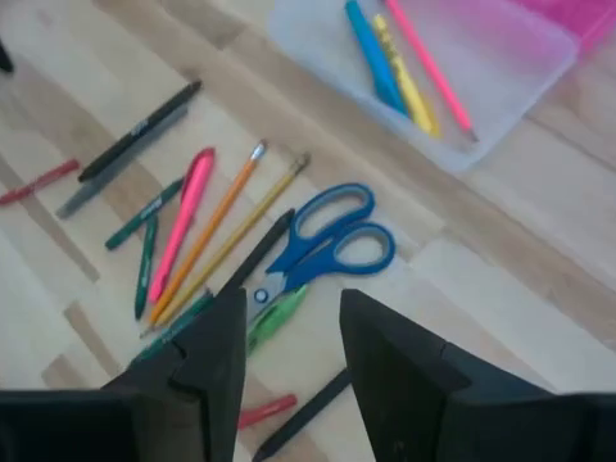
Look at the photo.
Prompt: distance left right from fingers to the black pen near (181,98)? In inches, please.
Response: left 3.1 in

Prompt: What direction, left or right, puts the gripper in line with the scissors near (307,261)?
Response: right

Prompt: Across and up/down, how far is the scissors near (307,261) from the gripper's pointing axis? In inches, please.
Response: right 1.1 in, down 2.9 in

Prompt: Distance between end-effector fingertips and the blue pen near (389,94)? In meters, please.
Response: 0.286 m

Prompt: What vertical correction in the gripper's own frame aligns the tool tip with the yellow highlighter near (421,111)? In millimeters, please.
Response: up 31 mm

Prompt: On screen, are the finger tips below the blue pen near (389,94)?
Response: yes

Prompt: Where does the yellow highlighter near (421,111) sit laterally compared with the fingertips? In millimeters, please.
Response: right 123 mm

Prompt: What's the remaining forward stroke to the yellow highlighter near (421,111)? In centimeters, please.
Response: 25.0 cm

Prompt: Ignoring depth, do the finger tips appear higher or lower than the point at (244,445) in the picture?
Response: higher

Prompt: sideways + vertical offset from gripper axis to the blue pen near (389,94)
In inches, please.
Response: right 3.9 in, up 1.7 in

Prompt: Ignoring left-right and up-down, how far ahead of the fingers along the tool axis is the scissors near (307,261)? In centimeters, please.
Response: 19.3 cm

